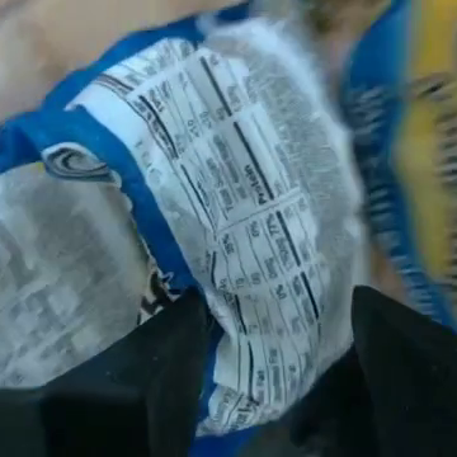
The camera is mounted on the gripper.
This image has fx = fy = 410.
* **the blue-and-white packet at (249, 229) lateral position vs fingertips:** Left: 0.009 m.
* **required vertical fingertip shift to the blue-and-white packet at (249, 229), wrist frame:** Up: 0.021 m.
